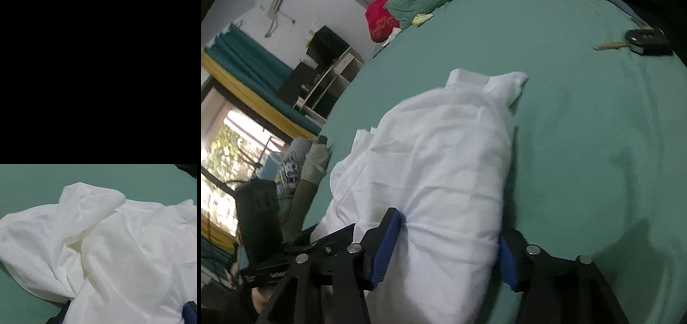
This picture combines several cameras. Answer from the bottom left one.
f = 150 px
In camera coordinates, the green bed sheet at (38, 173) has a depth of 22 centimeters.
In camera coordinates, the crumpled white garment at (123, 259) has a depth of 11 centimeters.
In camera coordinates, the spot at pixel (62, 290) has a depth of 10 centimeters.
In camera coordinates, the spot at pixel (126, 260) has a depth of 10 centimeters.
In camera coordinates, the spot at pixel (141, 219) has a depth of 14 centimeters.
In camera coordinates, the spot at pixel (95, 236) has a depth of 12 centimeters.
